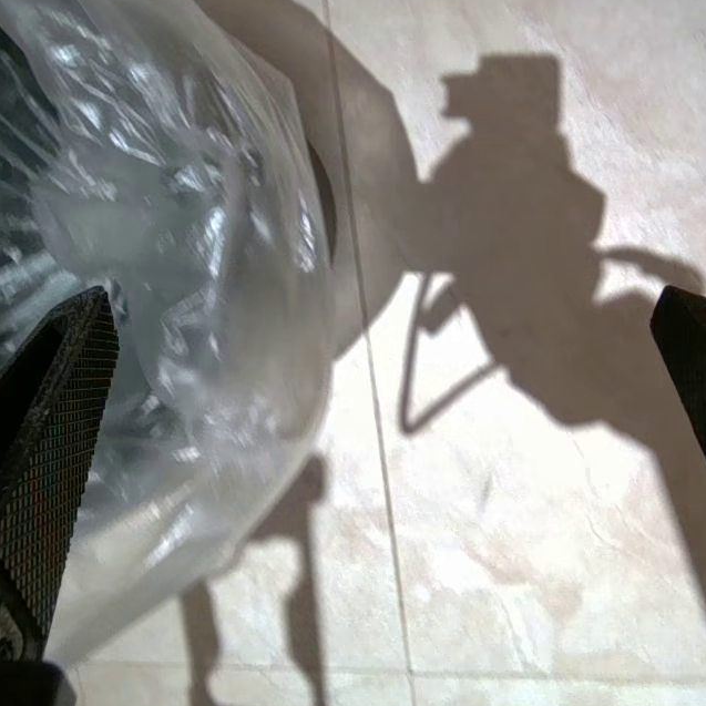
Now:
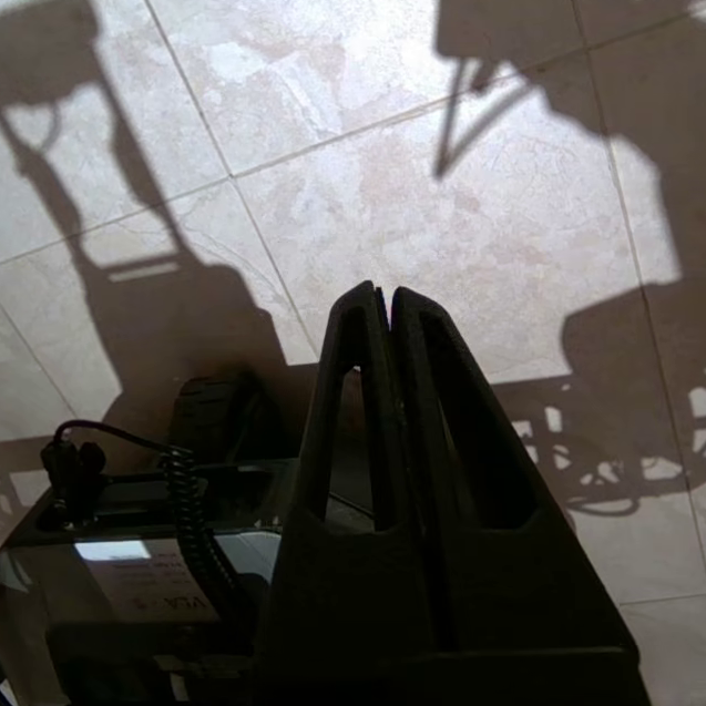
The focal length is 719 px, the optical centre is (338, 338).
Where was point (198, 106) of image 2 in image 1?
[401, 597]
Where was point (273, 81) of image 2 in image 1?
[492, 601]
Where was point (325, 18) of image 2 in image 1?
[571, 565]
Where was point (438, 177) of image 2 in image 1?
out of view
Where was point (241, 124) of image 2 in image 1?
[440, 627]
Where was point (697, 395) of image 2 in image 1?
out of view
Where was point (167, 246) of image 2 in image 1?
out of view
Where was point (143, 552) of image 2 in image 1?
out of view
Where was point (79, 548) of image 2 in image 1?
out of view
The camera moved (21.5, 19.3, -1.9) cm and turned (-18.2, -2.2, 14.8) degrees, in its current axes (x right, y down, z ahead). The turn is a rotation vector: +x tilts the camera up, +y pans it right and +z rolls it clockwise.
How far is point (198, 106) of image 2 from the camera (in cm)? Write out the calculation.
In image 1: (401, 597)
Lens distortion: small
Corrected for the turn = (401, 597) rotated by (18.2, 2.2, -14.8) degrees = (457, 335)
Parallax in x = 457 - 198 = 259 px
Pixels from centre = 457 - 338 = 119 px
Depth = (focal length * move right - pixels from centre * move ahead) / parallax = (719 * 21.5 - 119 * (-1.9)) / 259 = (15458.5 - (-226.1)) / 259 = 15684.6 / 259 = 60.6 cm
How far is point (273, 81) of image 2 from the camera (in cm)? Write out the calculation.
In image 1: (492, 601)
Lens distortion: small
Corrected for the turn = (492, 601) rotated by (18.2, 2.2, -14.8) degrees = (543, 317)
Parallax in x = 543 - 273 = 270 px
Pixels from centre = 543 - 338 = 205 px
Depth = (focal length * move right - pixels from centre * move ahead) / parallax = (719 * 21.5 - 205 * (-1.9)) / 270 = (15458.5 - (-389.5)) / 270 = 15848 / 270 = 58.7 cm
